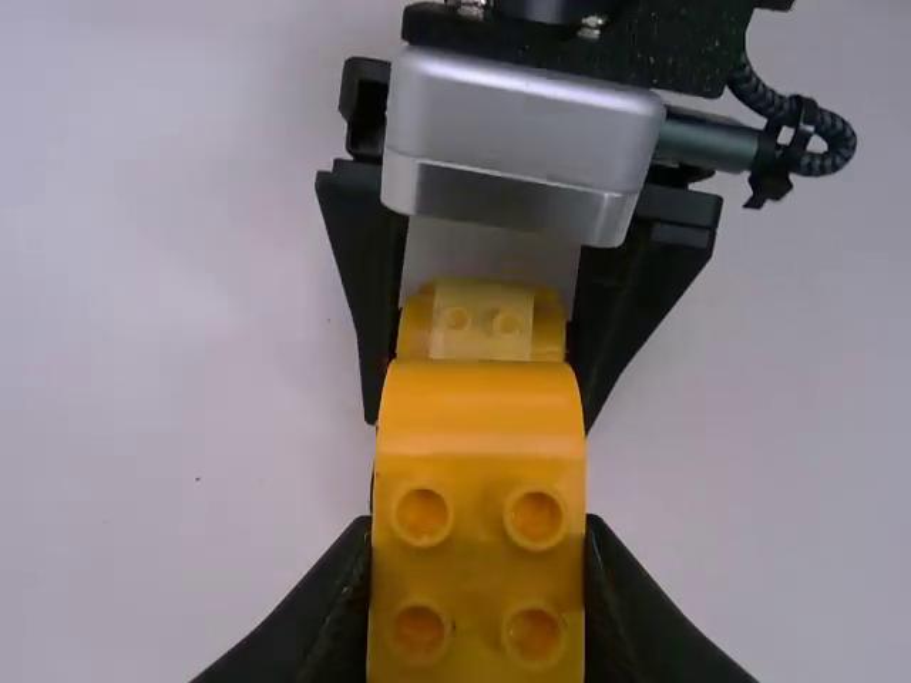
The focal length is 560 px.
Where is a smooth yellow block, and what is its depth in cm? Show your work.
Location: (478, 475)
Edge pixels: (373, 480), (585, 482)
Size in the image = √((585 - 373)² + (482 - 480)²) = 212 px
Actual size ≈ 3.3 cm
Depth = focal length × actual size / size in the image = 560 × 3.3 / 212 = 8.7 cm
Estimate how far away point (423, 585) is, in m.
0.082
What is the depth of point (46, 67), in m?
0.264
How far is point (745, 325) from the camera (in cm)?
21.6
